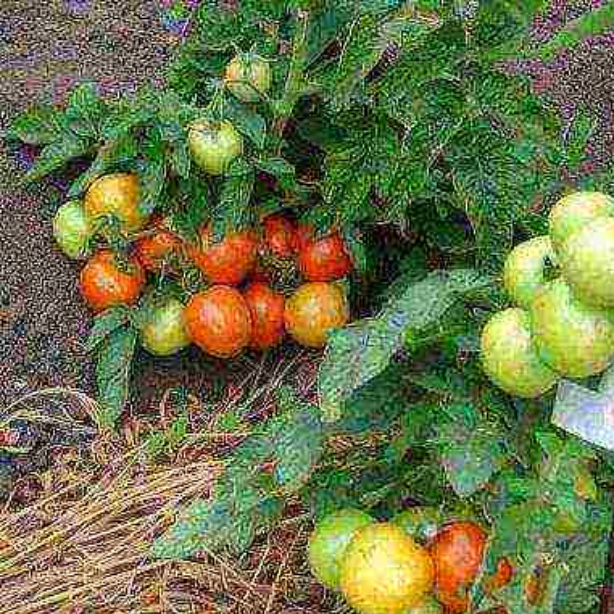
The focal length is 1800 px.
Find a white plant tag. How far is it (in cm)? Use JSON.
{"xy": [609, 416], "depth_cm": 114.2}
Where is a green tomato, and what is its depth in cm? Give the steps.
Position in the image: (574, 332)
Endpoints: (535, 297), (609, 363)
Apparent size = sqrt((609 - 535)^2 + (363 - 297)^2) = 99 px
Physical size: about 6.2 cm
Distance from the camera = focal length * physical size / apparent size = 1800 * 6.2 / 99 = 112.7 cm
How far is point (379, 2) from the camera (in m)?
1.465
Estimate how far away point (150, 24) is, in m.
2.146
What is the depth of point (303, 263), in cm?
179.0
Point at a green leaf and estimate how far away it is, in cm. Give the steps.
Position in the image: (385, 336)
Endpoints: (319, 392), (468, 269)
Apparent size = sqrt((468 - 319)^2 + (392 - 269)^2) = 193 px
Physical size: about 13.7 cm
Distance from the camera = focal length * physical size / apparent size = 1800 * 13.7 / 193 = 127.8 cm
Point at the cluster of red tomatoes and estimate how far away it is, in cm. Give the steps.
Position in the image: (223, 276)
Endpoints: (55, 234), (348, 311)
Apparent size = sqrt((348 - 55)^2 + (311 - 234)^2) = 303 px
Physical size: about 30.4 cm
Distance from the camera = focal length * physical size / apparent size = 1800 * 30.4 / 303 = 180.6 cm
